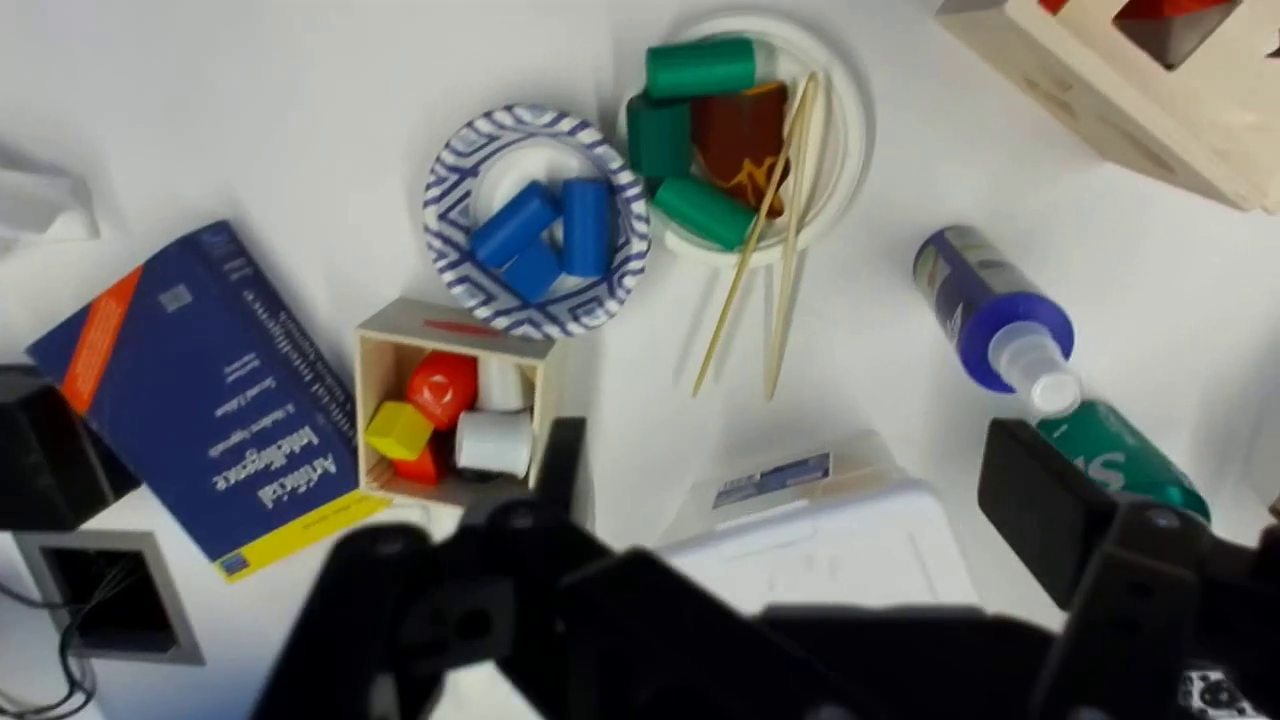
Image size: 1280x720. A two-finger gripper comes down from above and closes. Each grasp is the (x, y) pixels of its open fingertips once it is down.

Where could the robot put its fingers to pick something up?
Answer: [[941, 374], [1106, 320]]

